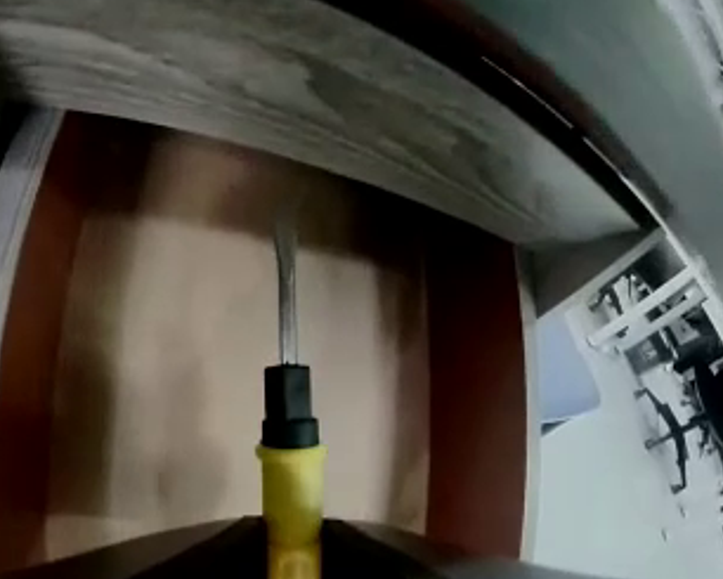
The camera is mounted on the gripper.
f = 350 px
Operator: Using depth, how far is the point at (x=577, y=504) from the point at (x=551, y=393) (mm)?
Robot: 951 millimetres
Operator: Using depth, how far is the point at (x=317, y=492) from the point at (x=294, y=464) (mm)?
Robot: 12 millimetres
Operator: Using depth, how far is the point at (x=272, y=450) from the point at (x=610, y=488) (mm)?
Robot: 1841 millimetres
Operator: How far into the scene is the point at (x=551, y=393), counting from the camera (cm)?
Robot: Roughly 58.9 centimetres.
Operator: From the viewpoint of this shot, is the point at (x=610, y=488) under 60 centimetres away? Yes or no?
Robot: No
